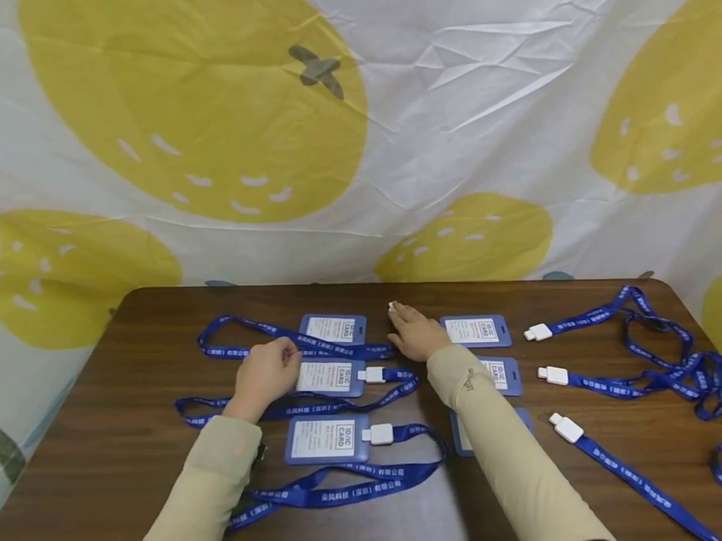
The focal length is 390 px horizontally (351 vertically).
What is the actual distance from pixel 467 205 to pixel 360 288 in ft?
0.921

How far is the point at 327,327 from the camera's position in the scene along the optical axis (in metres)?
0.648

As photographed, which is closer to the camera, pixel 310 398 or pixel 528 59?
pixel 528 59

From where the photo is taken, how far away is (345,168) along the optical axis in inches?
18.46

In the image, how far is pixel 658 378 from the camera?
542mm

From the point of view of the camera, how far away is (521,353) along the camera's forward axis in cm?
59.6

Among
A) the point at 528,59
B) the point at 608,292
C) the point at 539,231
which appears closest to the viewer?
the point at 528,59

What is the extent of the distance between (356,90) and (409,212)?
0.182 m

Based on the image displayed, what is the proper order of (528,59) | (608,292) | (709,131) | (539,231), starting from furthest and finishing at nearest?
(608,292), (539,231), (709,131), (528,59)

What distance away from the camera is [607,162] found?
50.2 cm

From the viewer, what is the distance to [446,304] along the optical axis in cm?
68.2

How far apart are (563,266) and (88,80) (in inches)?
28.04

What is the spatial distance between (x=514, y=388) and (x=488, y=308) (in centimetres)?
16.3

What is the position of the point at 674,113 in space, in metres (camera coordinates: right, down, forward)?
(0.383, -0.213, 0.450)

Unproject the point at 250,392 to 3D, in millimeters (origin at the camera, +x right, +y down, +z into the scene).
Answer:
(-123, 152, 441)

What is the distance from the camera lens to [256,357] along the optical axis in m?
0.477

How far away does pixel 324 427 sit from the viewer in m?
0.530

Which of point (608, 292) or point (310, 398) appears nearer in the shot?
point (310, 398)

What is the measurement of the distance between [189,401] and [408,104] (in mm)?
513

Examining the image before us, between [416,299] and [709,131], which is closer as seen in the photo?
[709,131]

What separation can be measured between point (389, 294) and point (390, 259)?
0.095m

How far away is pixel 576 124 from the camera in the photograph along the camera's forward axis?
436 millimetres

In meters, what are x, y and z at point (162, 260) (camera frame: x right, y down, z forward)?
(-0.314, -0.018, 0.634)
